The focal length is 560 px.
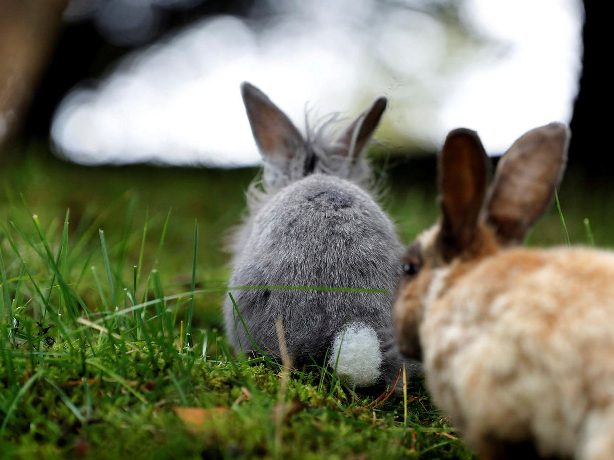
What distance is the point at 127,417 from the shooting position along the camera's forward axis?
1.65 meters

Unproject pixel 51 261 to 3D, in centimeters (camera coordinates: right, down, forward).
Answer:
(-99, 12, 215)

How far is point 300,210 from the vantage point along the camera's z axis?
291cm

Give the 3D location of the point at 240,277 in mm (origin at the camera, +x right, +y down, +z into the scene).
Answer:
(-344, 248, 2897)

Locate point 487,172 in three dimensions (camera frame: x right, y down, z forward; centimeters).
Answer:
(59, -19, 182)

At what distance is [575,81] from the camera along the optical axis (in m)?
5.78

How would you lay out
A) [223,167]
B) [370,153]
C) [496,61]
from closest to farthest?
[496,61]
[370,153]
[223,167]

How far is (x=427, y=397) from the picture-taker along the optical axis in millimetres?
2620

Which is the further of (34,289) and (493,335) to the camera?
(34,289)

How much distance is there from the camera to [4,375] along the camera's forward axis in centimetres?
184

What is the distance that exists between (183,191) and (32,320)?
474cm

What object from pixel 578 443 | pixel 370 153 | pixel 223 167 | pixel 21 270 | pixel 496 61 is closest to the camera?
pixel 578 443

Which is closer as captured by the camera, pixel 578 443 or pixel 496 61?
pixel 578 443

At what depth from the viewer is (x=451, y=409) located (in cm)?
167

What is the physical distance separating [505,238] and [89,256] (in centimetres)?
206

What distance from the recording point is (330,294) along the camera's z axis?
267 centimetres

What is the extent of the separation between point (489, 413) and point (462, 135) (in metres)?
0.85

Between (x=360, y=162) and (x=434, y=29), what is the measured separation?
208 cm

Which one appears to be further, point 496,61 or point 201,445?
point 496,61

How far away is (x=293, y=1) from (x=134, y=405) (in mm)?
7202

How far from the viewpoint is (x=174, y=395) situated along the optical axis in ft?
6.08

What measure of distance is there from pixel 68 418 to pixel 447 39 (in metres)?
4.83

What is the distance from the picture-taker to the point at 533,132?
79.4 inches
